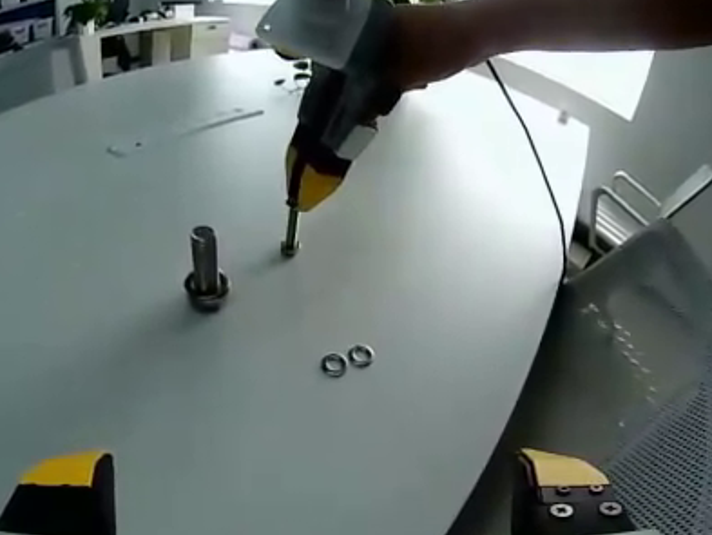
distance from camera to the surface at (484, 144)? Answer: Close to 803 mm.
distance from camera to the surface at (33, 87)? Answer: Close to 683 mm.
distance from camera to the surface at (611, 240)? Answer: Close to 1373 mm.
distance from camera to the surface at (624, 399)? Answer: Close to 306 mm.
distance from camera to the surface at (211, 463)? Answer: Close to 200 mm.
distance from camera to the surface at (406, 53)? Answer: Close to 241 mm.
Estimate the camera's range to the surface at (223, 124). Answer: The depth is 606 mm.
